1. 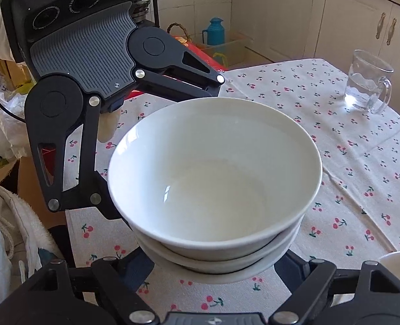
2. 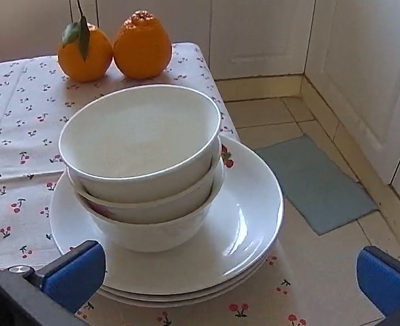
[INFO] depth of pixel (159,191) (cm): 22.6
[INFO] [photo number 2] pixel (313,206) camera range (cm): 108.3
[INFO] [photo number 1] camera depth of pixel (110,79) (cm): 14.6
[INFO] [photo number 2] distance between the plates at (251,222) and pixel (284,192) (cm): 84.1
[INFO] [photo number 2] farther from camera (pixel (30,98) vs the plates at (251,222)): pixel (30,98)
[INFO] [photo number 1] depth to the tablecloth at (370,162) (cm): 28.2
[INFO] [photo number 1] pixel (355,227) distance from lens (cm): 21.7
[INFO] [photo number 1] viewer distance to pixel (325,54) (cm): 112.0
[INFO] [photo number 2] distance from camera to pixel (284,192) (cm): 112.8
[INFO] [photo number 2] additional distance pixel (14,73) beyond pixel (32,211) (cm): 20.2
